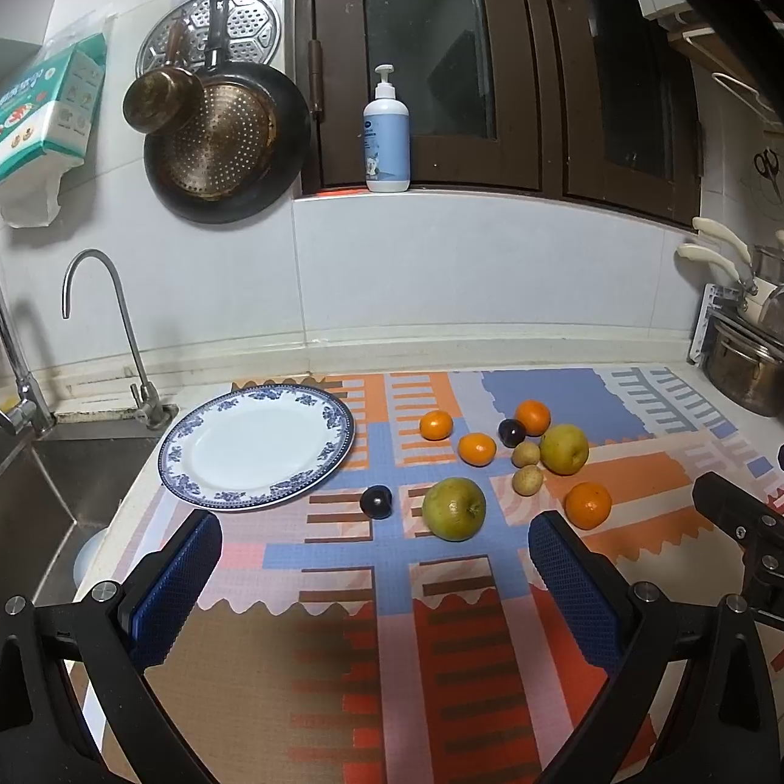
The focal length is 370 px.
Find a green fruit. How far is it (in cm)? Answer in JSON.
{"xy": [455, 505], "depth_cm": 25.6}
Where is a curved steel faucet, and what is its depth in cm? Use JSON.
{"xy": [151, 412], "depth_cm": 44.2}
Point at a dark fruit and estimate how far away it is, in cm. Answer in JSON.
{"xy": [377, 499], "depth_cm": 29.3}
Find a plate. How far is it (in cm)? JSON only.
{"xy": [252, 448], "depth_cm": 38.4}
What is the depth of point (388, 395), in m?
0.467
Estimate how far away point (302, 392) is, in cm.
46.1
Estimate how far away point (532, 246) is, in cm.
45.7
